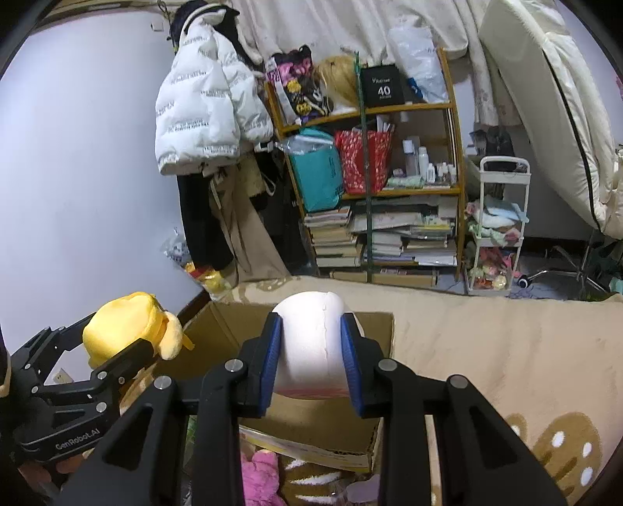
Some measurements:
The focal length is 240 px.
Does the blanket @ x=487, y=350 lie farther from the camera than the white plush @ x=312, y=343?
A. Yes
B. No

A

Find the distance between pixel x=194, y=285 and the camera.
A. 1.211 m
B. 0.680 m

A

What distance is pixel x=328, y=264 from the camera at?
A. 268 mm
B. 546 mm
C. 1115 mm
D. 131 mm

C

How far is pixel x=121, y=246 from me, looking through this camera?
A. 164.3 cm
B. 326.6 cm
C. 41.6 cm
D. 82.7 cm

D

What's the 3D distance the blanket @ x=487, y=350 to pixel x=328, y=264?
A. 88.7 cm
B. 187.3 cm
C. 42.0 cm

A

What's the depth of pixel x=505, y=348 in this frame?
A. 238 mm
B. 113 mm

A

